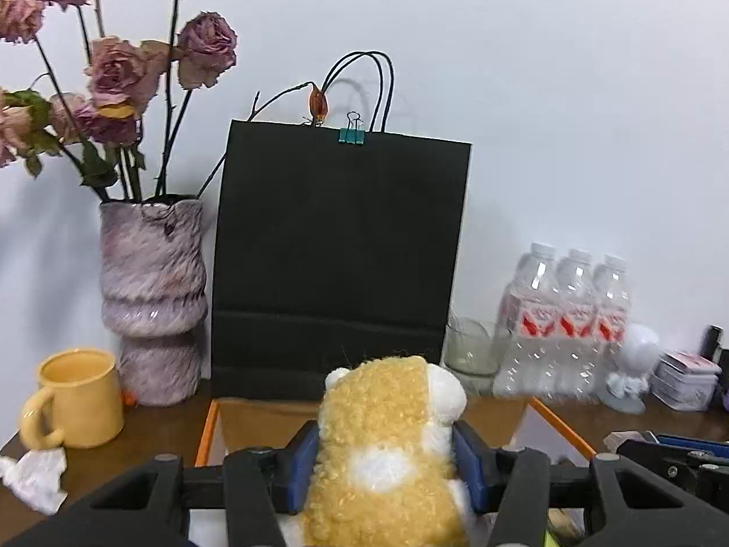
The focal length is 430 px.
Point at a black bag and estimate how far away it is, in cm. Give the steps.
Location: (337, 241)
Opposite edges: (215, 256), (452, 278)
Size in pixels = sqrt((452 - 215)^2 + (278 - 256)^2) = 238 px
Physical size ≈ 24.6 cm
Distance from the camera = focal length * physical size / size in pixels = 430 * 24.6 / 238 = 44.4 cm
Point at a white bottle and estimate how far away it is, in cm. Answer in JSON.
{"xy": [529, 306], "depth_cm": 53.8}
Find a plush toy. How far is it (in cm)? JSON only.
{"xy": [385, 488], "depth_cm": 11.0}
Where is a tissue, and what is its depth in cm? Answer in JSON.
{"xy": [32, 478], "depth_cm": 27.1}
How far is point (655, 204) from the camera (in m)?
0.566
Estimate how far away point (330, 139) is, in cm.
40.8
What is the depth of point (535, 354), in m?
0.567
